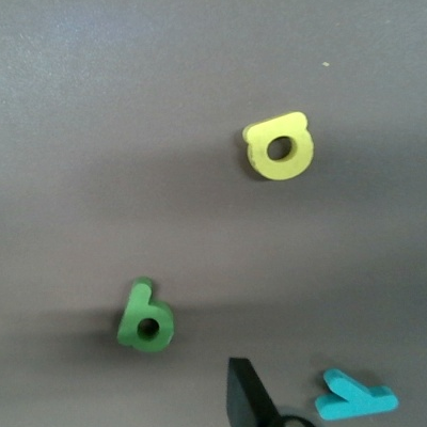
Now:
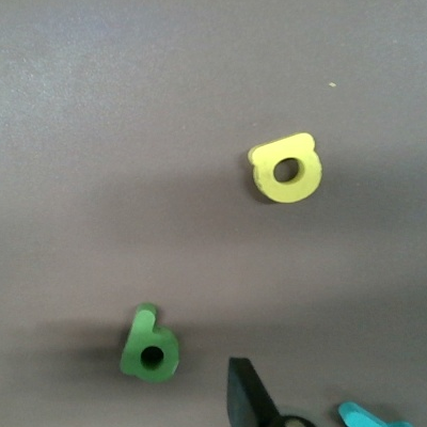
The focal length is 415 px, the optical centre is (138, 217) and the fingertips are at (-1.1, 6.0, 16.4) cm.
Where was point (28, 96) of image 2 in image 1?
[25, 73]
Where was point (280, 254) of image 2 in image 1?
[272, 229]
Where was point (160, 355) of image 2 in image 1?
[155, 326]
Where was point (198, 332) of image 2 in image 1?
[192, 304]
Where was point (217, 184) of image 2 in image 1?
[212, 161]
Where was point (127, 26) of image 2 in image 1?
[124, 2]
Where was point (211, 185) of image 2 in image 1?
[207, 162]
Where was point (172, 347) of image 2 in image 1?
[167, 319]
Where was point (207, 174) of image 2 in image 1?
[202, 152]
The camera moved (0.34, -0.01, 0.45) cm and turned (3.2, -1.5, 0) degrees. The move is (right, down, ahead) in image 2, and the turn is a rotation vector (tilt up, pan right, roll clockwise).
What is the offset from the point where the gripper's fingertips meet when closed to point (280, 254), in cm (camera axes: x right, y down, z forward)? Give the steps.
Same point in image 1: (272, 229)
Lens distortion: small
Without the rotation = (272, 229) rotated by (-3.2, 1.5, 0) degrees = (285, 252)
Shift in x = 285 - 280 = 5 px, too small to triangulate
Estimated depth ≈ 17.5 cm
Right of the camera = (x - centre x) * depth / focal length = (280 - 138) * 17.5 / 415 = 6.0 cm
Down from the camera = (y - centre y) * depth / focal length = (254 - 217) * 17.5 / 415 = 1.6 cm
Offset = (right, down, depth) - fingertips = (6.0, 1.6, 17.5) - (-1.1, 6.0, 16.4) = (7.1, -4.4, 1.1) cm
Between the fingers? no
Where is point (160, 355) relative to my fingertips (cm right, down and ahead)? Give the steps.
Same point in image 1: (155, 326)
Lens distortion: small
Without the rotation = (155, 326) rotated by (-3.2, 1.5, 0) degrees = (166, 351)
Shift in x = 166 - 160 = 6 px, too small to triangulate
Estimated depth ≈ 18.8 cm
Right of the camera = (x - centre x) * depth / focal length = (160 - 138) * 18.8 / 415 = 1.0 cm
Down from the camera = (y - centre y) * depth / focal length = (355 - 217) * 18.8 / 415 = 6.3 cm
Offset = (right, down, depth) - fingertips = (1.0, 6.3, 18.8) - (-1.1, 6.0, 16.4) = (2.1, 0.3, 2.4) cm
Between the fingers? no
